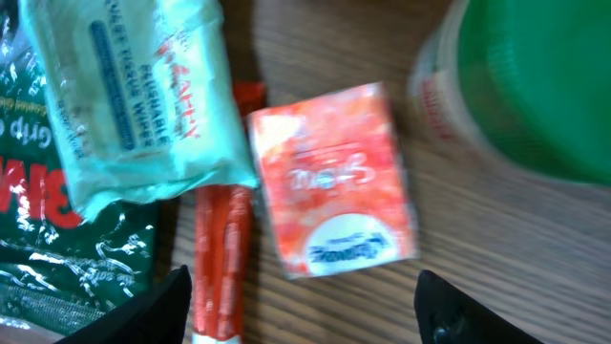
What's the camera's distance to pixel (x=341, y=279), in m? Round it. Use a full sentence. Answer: The depth of pixel (x=341, y=279) is 0.15 meters.
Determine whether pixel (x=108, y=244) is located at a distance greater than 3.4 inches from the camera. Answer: yes
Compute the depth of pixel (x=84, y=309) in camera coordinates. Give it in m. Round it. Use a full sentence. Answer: Pixel (x=84, y=309) lies at roughly 0.16 meters from the camera.
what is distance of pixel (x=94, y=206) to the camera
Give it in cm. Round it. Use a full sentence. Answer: Measured from the camera, pixel (x=94, y=206) is 13 centimeters away.
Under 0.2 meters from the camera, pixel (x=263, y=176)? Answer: yes
